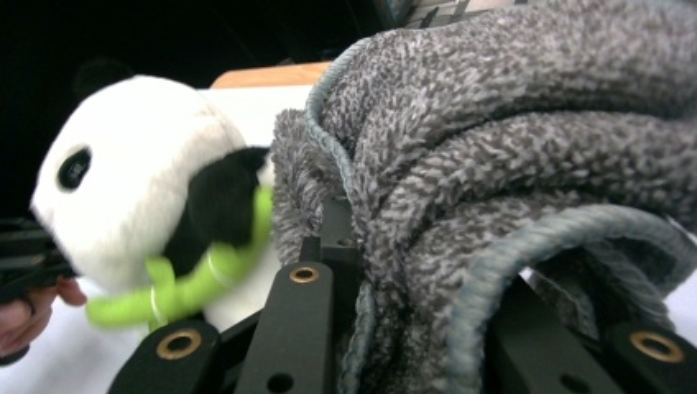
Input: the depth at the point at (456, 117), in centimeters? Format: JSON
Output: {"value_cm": 6.6}
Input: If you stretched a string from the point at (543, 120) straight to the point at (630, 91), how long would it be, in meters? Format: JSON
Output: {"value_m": 0.016}
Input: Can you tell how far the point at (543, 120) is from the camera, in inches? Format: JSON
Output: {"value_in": 2.5}
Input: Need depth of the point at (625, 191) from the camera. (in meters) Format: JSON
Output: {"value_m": 0.063}
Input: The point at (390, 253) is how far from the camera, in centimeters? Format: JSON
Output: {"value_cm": 7.1}
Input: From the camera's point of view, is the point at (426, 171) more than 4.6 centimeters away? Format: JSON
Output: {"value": true}
